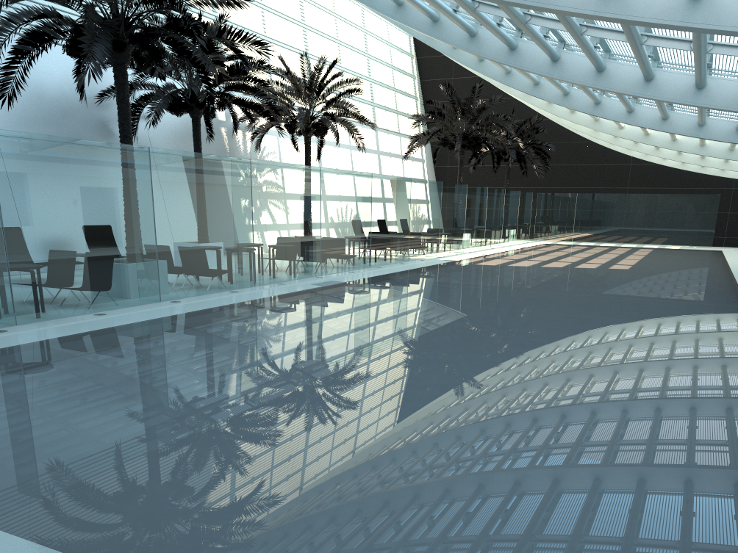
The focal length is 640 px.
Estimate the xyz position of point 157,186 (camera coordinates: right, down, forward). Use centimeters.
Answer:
(-369, -153, 1170)

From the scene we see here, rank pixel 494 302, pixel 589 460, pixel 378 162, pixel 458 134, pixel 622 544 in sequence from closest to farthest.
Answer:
pixel 622 544
pixel 589 460
pixel 494 302
pixel 458 134
pixel 378 162

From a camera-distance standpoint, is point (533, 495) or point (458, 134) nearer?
point (533, 495)

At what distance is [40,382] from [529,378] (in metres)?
5.13

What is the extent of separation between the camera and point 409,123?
39.3 metres

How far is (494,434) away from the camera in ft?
16.8

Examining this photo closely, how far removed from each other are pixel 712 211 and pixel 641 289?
21.9 metres

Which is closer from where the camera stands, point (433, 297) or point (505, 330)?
point (505, 330)

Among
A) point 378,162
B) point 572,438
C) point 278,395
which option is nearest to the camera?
point 572,438

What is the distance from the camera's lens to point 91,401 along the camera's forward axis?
19.2ft

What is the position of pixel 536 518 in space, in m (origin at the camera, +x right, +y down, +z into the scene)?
(1.00, 1.43, 3.64)

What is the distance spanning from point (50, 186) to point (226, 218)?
158 inches

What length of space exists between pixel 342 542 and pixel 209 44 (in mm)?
9894

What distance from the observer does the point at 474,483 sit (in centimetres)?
413

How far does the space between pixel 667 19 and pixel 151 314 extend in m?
8.22

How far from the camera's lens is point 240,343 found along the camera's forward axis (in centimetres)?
853

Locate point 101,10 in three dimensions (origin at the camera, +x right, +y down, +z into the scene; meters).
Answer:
(-4.52, -4.41, 11.87)

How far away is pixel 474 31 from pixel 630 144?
60.6 ft

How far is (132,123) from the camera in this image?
17.6m

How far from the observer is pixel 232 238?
44.5 feet

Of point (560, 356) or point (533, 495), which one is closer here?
point (533, 495)

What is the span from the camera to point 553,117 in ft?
105

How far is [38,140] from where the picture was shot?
9.64 meters
